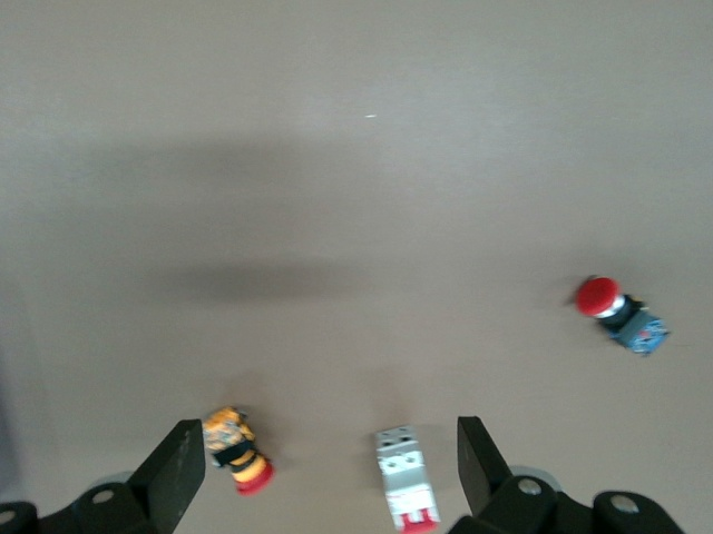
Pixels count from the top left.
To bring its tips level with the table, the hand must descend 22 centimetres.
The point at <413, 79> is 0 centimetres above the table.
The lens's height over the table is 36 centimetres.
